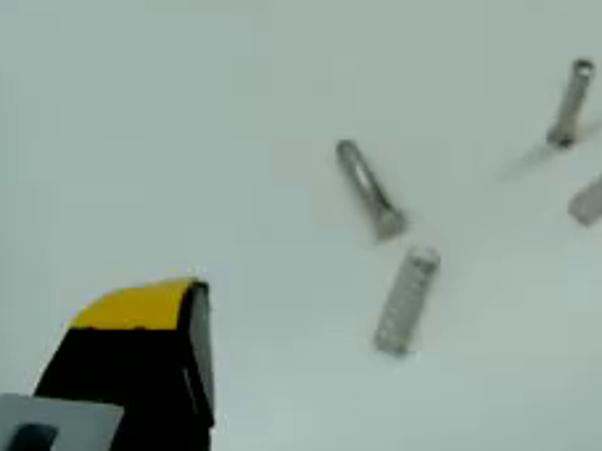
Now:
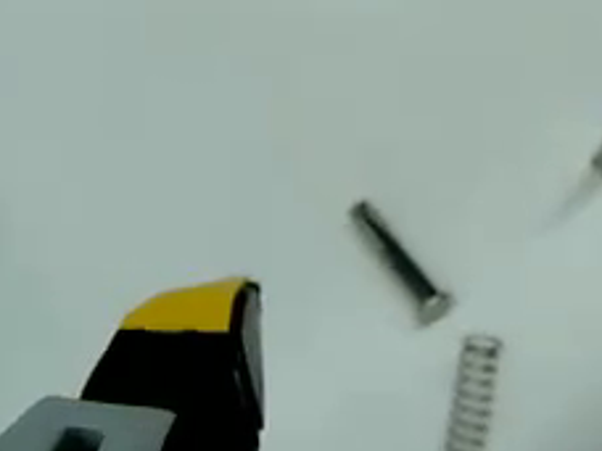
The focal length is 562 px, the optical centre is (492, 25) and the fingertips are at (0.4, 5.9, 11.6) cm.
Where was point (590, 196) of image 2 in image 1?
[541, 161]
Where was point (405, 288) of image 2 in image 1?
[369, 209]
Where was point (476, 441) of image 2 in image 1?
[403, 334]
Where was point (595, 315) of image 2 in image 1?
[531, 252]
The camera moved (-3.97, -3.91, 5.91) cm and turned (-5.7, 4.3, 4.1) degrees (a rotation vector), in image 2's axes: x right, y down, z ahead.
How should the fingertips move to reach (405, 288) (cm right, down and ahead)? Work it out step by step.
Match in image 1: (369, 209)
Lens distortion: too large to triangulate
Depth by eye ≈ 21.4 cm
Right of the camera ≈ -3.6 cm
Down from the camera ≈ 11.0 cm
Offset = (right, down, depth) − fingertips = (-3.6, 11.0, 21.4) − (0.4, 5.9, 11.6) = (-4.0, 5.1, 9.8) cm
Between the fingers? no
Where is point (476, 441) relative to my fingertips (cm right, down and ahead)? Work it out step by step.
Match in image 1: (403, 334)
Lens distortion: too large to triangulate
Depth by eye ≈ 16.7 cm
Right of the camera ≈ -0.6 cm
Down from the camera ≈ 15.5 cm
Offset = (right, down, depth) − fingertips = (-0.6, 15.5, 16.7) − (0.4, 5.9, 11.6) = (-1.0, 9.6, 5.1) cm
Between the fingers? no
